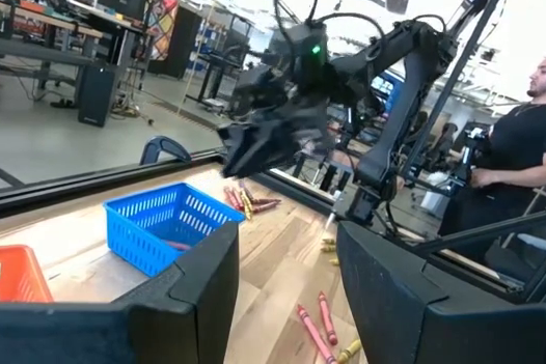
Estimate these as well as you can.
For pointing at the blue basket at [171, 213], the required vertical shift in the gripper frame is down.
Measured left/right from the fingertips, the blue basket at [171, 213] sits 0.142 metres to the left.
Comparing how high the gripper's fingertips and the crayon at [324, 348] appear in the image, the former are higher.
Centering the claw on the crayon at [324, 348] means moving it 0.055 metres to the right and 0.236 metres down.
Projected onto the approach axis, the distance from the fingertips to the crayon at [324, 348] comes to 0.178 metres.
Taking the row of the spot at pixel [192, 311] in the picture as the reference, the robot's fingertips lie above it.
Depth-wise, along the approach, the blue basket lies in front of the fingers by 0.341 metres.
